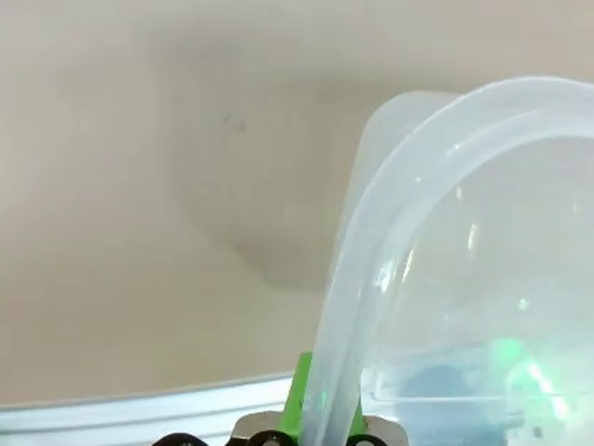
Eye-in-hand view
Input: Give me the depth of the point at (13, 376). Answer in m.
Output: Maybe 0.278 m.
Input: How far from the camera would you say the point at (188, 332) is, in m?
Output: 0.289 m from the camera.
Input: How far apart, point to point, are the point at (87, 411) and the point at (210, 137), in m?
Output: Around 0.342 m.
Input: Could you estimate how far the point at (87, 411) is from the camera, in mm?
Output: 459 mm.
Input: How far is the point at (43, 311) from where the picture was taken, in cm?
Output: 26.7 cm or so.
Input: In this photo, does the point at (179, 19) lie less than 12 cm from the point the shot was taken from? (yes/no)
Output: no
